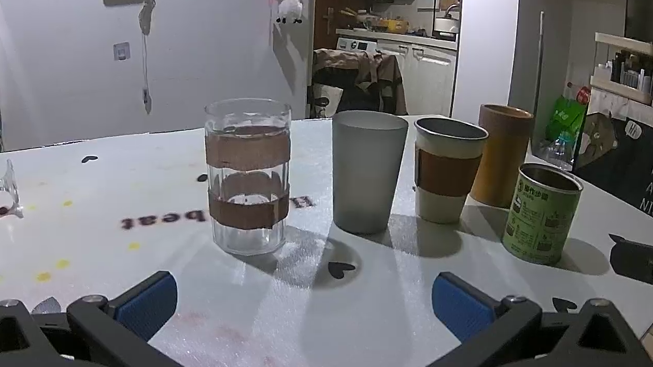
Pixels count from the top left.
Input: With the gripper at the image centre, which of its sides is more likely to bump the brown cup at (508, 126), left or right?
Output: right
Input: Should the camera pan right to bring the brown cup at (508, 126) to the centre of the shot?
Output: yes
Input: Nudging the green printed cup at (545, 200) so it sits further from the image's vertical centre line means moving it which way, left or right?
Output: right
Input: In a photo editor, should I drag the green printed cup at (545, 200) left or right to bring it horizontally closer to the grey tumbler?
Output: left
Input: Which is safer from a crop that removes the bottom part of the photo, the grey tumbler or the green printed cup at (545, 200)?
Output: the grey tumbler
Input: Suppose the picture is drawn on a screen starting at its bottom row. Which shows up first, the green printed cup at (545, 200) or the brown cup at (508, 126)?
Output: the green printed cup
